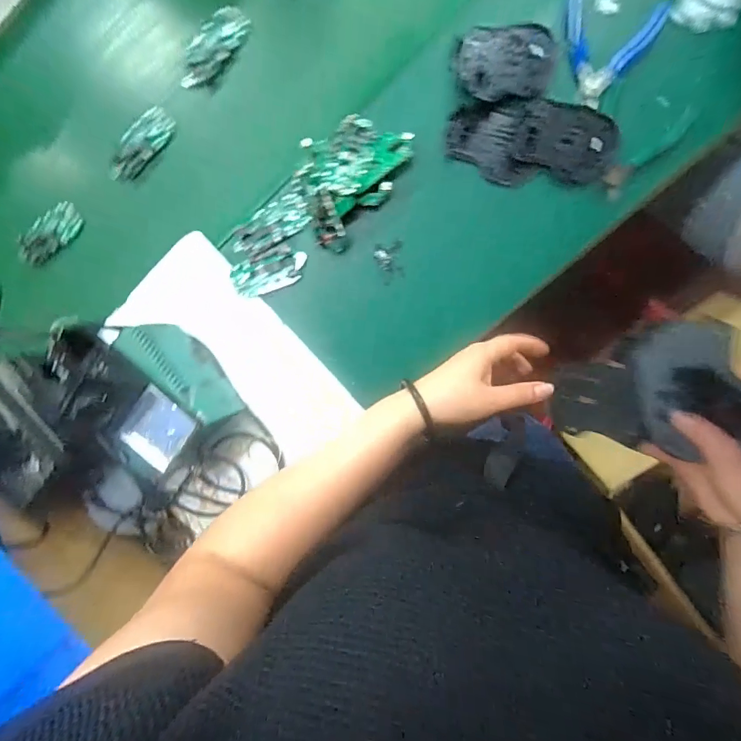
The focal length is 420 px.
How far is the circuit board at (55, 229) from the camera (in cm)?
55.4
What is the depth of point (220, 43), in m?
0.506
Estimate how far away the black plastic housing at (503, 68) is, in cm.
46.2
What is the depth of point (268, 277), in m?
0.519
